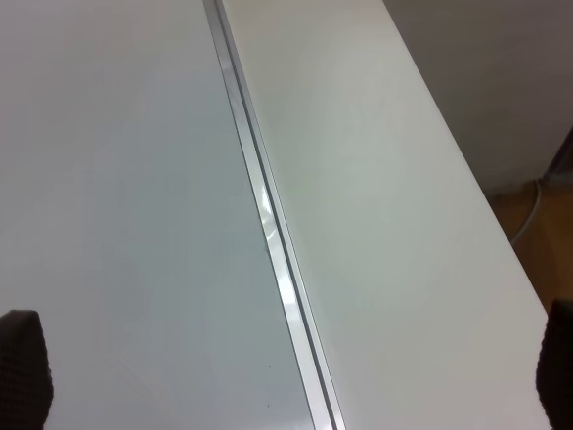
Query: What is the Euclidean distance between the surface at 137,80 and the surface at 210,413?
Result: approximately 0.292 m
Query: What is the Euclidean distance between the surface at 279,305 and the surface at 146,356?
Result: approximately 0.088 m
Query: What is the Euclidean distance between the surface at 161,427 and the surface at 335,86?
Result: approximately 0.309 m
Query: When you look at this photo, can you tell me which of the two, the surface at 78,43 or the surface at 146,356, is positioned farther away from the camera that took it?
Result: the surface at 78,43
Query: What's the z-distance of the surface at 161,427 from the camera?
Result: approximately 0.337 m
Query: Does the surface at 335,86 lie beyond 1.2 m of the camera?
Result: no
